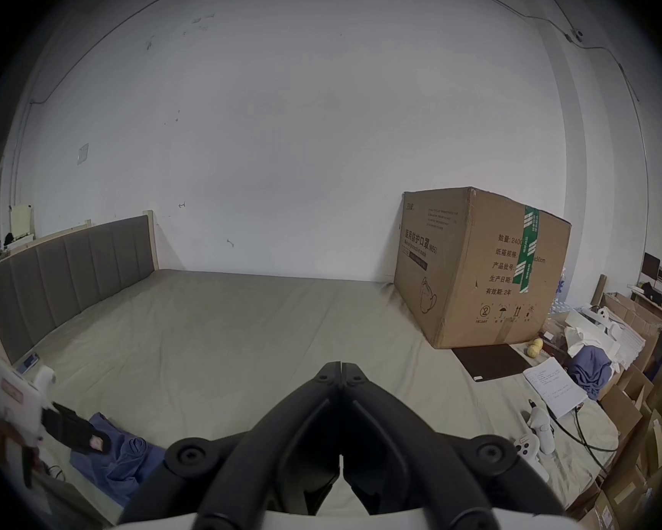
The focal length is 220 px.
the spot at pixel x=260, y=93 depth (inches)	36
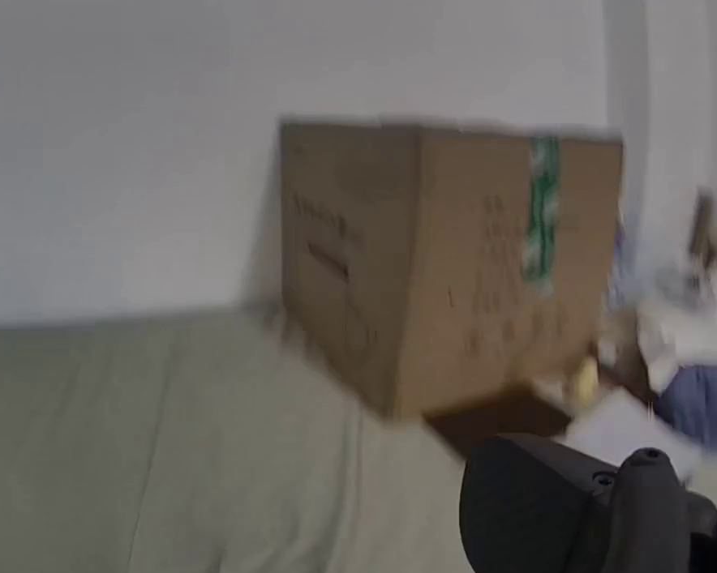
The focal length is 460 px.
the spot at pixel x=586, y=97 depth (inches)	66
